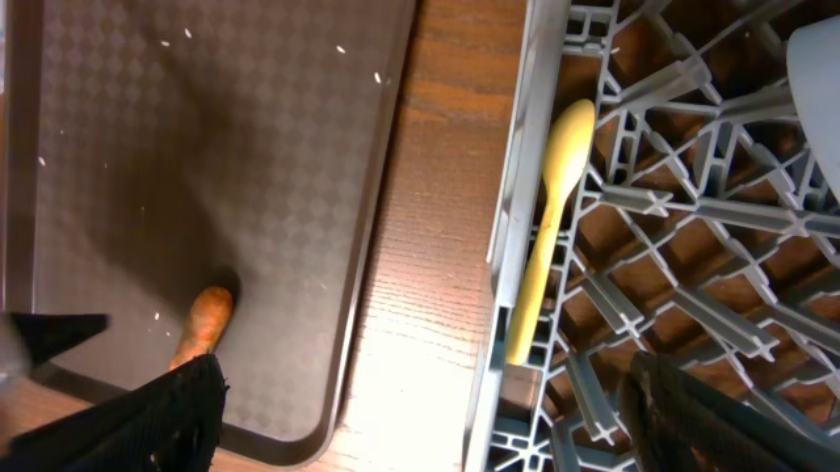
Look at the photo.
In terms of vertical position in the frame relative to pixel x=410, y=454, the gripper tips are further up.
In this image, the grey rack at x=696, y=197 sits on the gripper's right.
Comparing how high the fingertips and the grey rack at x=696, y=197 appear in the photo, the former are lower.
